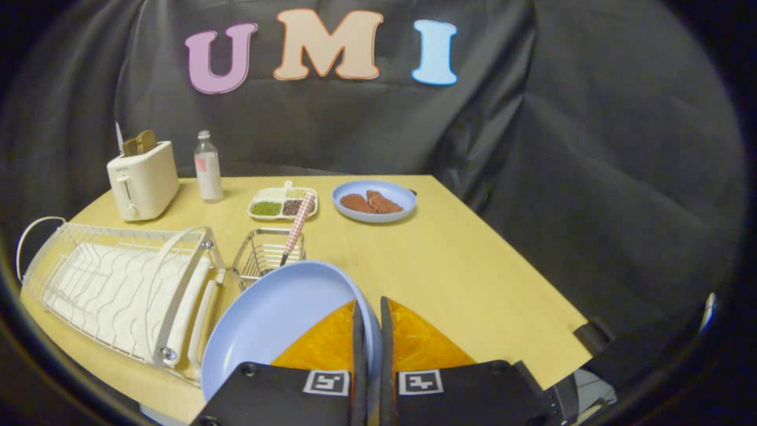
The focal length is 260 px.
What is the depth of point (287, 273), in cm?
21.9
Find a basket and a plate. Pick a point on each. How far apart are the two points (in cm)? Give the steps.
Basket: at (261, 252), depth ~ 43.4 cm
Plate: at (393, 191), depth ~ 68.5 cm
Offset across the image ~ 29.2 cm
Depth offset = 68.5 - 43.4 = 25.1 cm
Total distance = sqrt(offset across the image**2 + depth offset**2) = sqrt(29.2**2 + 25.1**2) = 38.5 cm
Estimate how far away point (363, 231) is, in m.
0.535
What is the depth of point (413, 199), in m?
0.623
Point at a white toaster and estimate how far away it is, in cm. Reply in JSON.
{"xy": [155, 183], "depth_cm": 46.8}
